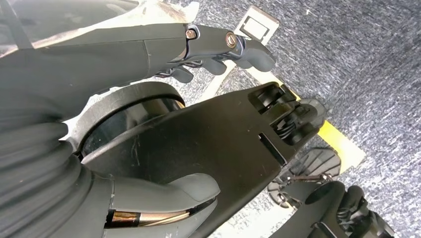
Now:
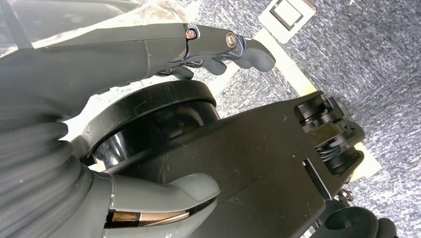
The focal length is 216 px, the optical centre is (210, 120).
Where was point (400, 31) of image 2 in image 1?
[353, 30]
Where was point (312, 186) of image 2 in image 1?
[267, 153]
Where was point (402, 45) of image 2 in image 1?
[358, 42]
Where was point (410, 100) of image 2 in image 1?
[376, 88]
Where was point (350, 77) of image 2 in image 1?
[320, 75]
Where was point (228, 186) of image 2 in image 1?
[190, 155]
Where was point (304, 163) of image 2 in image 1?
[259, 136]
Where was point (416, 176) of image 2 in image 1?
[398, 157]
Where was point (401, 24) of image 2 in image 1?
[352, 24]
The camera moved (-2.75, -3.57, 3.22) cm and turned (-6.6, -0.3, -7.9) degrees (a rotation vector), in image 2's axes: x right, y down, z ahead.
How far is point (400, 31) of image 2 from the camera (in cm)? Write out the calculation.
In image 1: (353, 30)
Lens distortion: small
Corrected for the turn = (353, 30) rotated by (6.6, 0.3, 7.9) degrees = (376, 21)
Shift in x = 376 - 400 = -24 px
Pixels from centre = 376 - 210 = 166 px
Depth = (focal length * move right - pixels from centre * move ahead) / shift = (216 * (-2.75) - 166 * 3.22) / (-24) = (-594 - 534.52) / (-24) = -1128.52 / (-24) = 47.0 cm
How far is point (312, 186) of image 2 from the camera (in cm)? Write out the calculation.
In image 1: (267, 153)
Lens distortion: small
Corrected for the turn = (267, 153) rotated by (6.6, 0.3, 7.9) degrees = (264, 135)
Shift in y = 135 - 186 = -51 px
Pixels from centre = 135 - 120 = 15 px
Depth = (focal length * move down - pixels from centre * move ahead) / shift = (216 * (-3.57) - 15 * 3.22) / (-51) = (-771.12 - 48.3) / (-51) = -819.42 / (-51) = 16.1 cm
